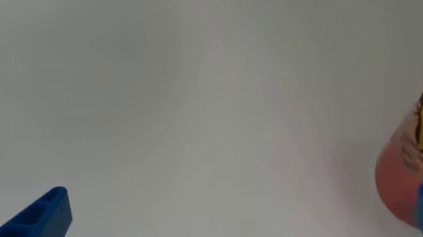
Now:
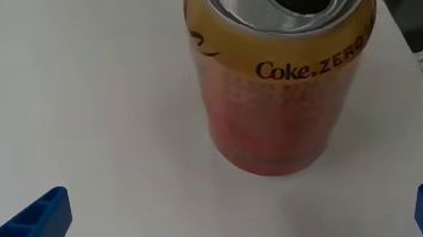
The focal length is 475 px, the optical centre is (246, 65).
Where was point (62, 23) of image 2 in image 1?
[252, 69]
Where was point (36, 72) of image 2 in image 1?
[234, 109]
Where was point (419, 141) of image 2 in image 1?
out of view
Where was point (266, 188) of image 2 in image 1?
[414, 235]
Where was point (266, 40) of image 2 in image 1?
out of view
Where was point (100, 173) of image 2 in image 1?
[285, 202]
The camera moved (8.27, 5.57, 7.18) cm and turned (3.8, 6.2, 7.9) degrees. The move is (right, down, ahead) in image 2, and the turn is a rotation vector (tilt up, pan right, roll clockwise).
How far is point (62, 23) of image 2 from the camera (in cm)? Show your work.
Match in image 1: (252, 69)
Lens distortion: small
Corrected for the turn = (252, 69) rotated by (-3.8, -6.2, -7.9) degrees = (203, 103)
Shift in x = 203 - 62 = 141 px
Pixels from centre = 203 - 246 = -43 px
Depth = (focal length * move right - pixels from centre * move ahead) / shift = (475 * 8.27 - (-43) * 7.18) / 141 = (3928.25 - (-308.74)) / 141 = 4236.99 / 141 = 30.0 cm
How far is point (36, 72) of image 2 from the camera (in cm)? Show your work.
Match in image 1: (234, 109)
Lens distortion: small
Corrected for the turn = (234, 109) rotated by (-3.8, -6.2, -7.9) degrees = (191, 146)
Shift in x = 191 - 36 = 155 px
Pixels from centre = 191 - 246 = -55 px
Depth = (focal length * move right - pixels from centre * move ahead) / shift = (475 * 8.27 - (-55) * 7.18) / 155 = (3928.25 - (-394.9)) / 155 = 4323.15 / 155 = 27.9 cm
